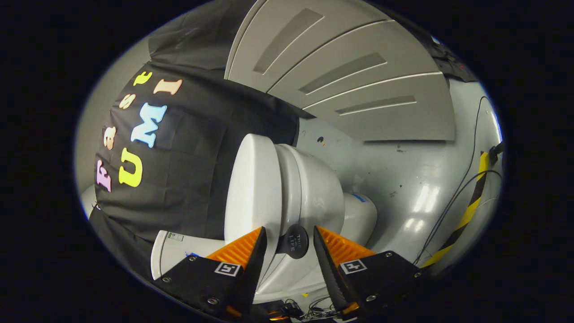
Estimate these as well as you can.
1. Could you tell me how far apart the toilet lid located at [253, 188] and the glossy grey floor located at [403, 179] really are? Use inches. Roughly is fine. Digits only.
17
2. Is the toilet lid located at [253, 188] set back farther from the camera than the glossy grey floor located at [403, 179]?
no
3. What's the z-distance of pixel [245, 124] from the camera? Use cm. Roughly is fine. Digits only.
95
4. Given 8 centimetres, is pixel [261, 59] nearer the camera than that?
no
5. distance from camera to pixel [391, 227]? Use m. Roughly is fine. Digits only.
0.35
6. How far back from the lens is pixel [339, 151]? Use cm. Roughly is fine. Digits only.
61
